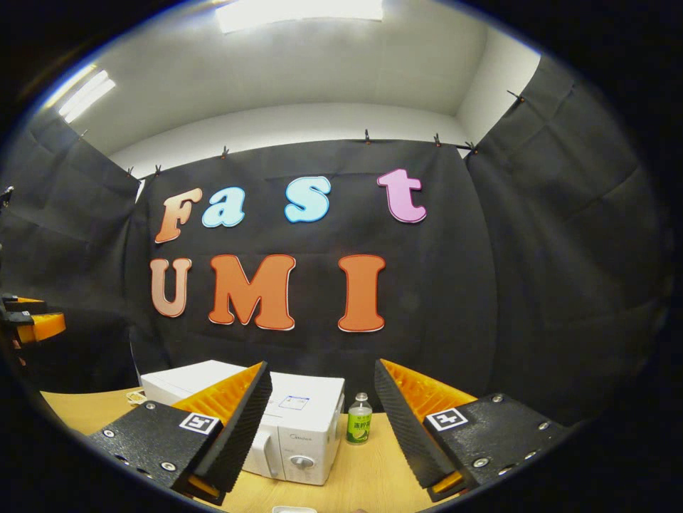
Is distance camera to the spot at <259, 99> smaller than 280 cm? yep
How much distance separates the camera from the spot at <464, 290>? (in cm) About 71.5 cm.
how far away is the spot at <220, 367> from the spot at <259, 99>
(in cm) I'd say 230.8 cm.
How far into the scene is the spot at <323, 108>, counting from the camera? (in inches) About 65.5 in from the camera.
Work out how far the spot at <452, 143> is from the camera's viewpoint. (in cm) 102.1 cm, roughly.
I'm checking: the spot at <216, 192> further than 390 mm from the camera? yep
